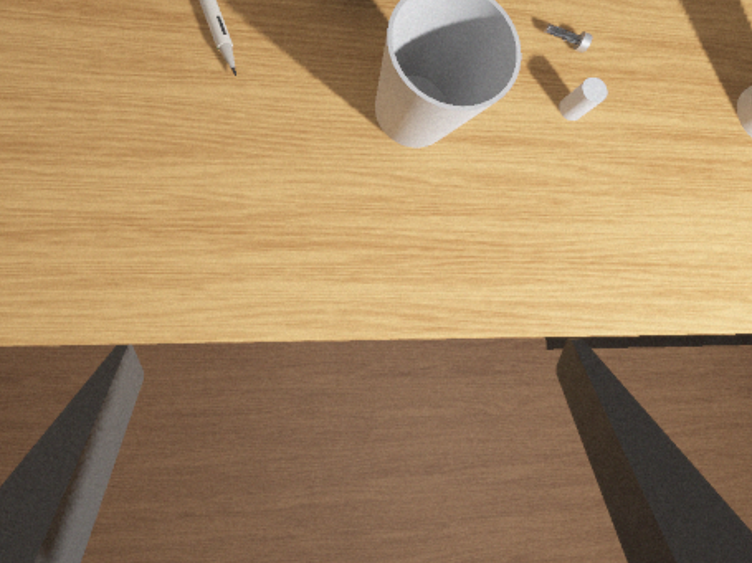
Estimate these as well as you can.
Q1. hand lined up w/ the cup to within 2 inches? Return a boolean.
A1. false

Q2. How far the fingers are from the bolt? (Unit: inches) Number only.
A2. 16.4

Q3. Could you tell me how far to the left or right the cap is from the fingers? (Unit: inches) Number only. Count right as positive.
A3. 7.3

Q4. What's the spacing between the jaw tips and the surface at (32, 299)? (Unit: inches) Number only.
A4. 11.6

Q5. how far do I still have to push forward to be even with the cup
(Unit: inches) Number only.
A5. 12.3

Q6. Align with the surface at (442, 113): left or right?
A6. right

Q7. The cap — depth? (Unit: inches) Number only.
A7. 15.7

